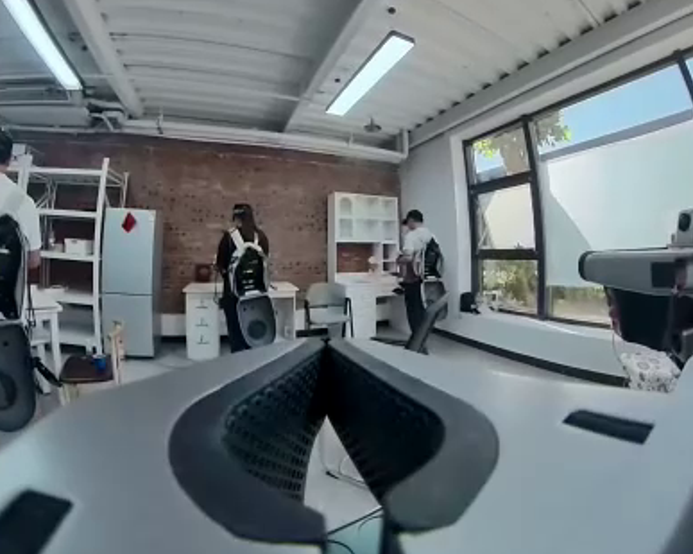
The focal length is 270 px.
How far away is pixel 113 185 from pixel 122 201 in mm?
218

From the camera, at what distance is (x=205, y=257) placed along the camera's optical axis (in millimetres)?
2972

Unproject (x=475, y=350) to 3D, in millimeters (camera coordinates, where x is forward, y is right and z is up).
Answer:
(2985, 1437, -870)

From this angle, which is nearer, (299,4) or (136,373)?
(299,4)

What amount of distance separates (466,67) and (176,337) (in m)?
4.354

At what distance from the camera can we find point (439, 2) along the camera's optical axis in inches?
46.50

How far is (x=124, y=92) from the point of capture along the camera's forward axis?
1.728 meters

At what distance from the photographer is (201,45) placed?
1484 mm

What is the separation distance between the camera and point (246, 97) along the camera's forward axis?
2.410 meters

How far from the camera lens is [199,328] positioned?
2581 mm

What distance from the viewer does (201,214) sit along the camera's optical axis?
287.2 cm

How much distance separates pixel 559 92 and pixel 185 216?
4.221 m

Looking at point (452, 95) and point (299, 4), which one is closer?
point (299, 4)

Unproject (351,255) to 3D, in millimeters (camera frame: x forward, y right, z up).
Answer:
(3701, 74, 287)

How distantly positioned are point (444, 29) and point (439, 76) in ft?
2.211

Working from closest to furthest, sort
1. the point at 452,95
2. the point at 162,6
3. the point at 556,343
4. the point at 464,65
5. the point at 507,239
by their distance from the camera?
the point at 162,6 → the point at 464,65 → the point at 556,343 → the point at 452,95 → the point at 507,239

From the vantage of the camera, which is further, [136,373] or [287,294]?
[287,294]

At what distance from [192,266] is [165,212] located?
709mm

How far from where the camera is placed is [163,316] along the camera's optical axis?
284.9 centimetres

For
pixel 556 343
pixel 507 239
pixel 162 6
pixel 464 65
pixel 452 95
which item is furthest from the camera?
pixel 507 239

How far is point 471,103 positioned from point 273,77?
2.231 metres

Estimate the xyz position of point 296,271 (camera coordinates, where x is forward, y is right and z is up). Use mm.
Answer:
(3473, -644, 57)

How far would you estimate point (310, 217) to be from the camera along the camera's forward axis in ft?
11.371
